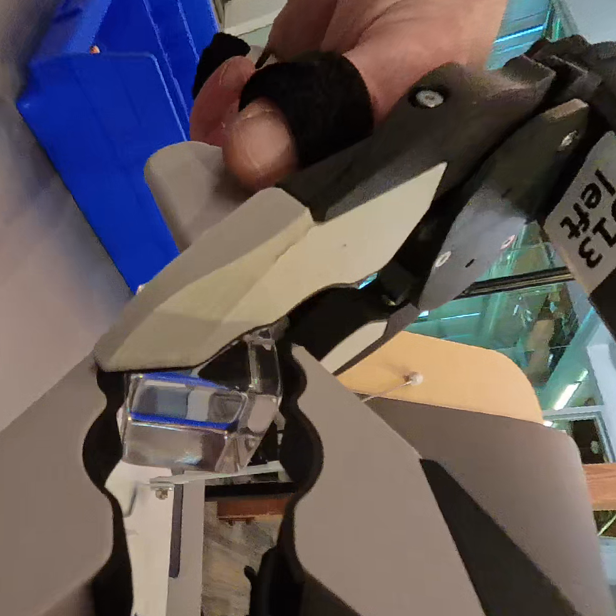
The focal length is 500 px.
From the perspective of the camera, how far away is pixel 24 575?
0.189 ft

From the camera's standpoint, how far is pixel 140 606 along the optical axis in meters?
0.329

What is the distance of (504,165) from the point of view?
15.3cm

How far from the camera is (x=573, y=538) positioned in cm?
43.5

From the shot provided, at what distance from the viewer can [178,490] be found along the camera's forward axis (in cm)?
46.4

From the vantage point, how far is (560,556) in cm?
40.8

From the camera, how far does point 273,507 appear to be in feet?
8.403

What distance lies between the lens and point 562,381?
488.6cm

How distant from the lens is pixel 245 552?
296.6 centimetres
